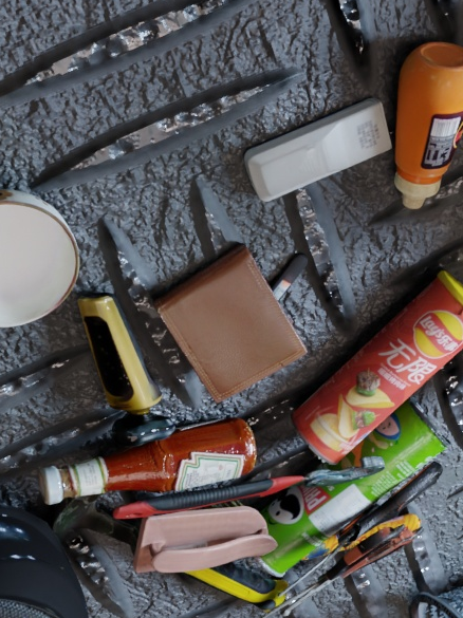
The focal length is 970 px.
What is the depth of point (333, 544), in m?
1.121
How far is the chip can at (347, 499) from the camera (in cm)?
103.7
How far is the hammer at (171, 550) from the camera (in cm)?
105.0
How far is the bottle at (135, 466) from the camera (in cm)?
92.9
